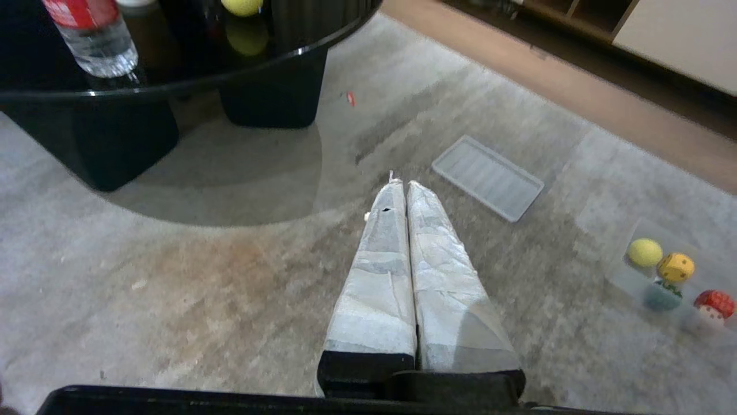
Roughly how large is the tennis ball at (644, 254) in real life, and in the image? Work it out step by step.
True span ≈ 6.7 cm
Opposite edges: (644, 238), (644, 266)
Span in pixels = 266 − 238 = 28 px
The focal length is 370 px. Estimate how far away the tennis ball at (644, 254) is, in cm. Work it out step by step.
Distance from the camera = focal length × true span ÷ span in pixels = 370 × 6.7 ÷ 28 = 88.5 cm
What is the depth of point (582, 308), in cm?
82.1
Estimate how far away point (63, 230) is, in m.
0.80
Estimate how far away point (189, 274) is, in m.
0.77
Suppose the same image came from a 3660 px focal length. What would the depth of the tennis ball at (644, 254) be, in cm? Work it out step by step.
Distance from the camera = focal length × true span ÷ span in pixels = 3660 × 6.7 ÷ 28 = 875.8 cm
